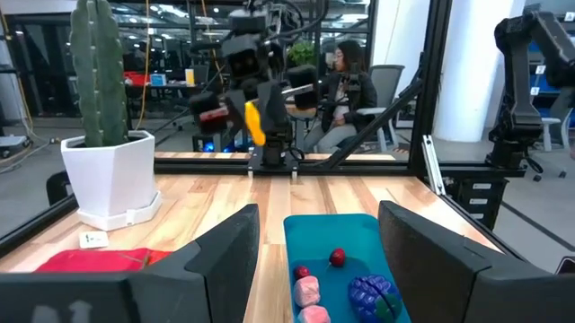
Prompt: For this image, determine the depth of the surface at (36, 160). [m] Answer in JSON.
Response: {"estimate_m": 3.203}

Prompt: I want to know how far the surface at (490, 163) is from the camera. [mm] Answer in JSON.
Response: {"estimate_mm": 787}

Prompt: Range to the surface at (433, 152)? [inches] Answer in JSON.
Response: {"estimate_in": 27.4}

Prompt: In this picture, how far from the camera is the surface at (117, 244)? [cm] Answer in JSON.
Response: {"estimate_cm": 44.3}

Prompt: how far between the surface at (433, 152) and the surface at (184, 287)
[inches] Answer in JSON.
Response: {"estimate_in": 29.2}

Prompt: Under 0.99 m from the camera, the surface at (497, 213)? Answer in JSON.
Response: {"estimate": true}

